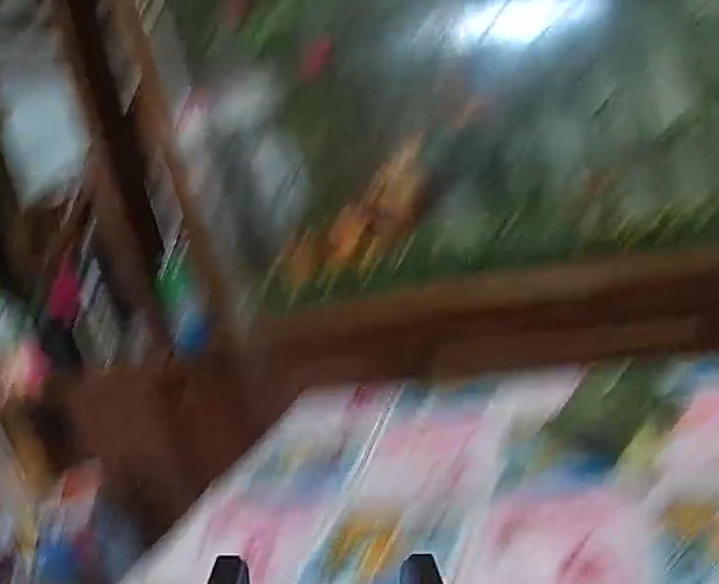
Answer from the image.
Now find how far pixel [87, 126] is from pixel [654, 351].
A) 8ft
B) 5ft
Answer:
B
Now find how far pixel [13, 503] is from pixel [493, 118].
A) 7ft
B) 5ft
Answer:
A
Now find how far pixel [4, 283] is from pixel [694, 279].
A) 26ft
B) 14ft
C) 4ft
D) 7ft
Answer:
D
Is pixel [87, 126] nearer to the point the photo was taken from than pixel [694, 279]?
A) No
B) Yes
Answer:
A
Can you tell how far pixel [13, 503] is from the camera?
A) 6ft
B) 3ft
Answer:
A
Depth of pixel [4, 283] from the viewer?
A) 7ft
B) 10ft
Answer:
A
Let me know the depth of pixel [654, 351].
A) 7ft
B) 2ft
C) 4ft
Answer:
C
